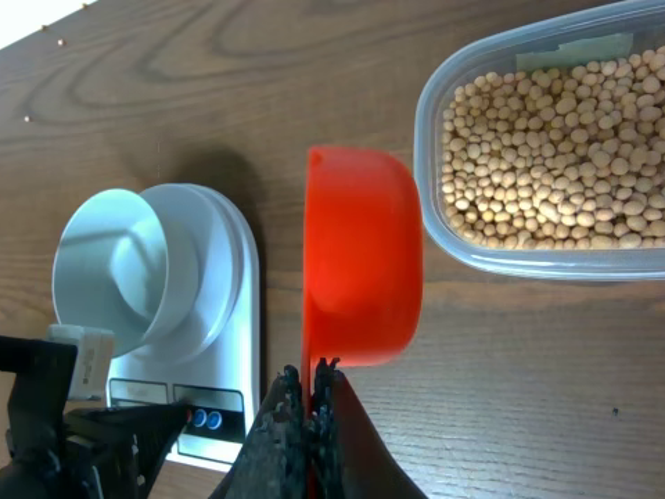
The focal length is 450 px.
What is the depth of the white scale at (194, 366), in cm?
35.7
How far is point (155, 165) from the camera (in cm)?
42.1
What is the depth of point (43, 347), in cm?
26.0
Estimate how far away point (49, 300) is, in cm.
47.4
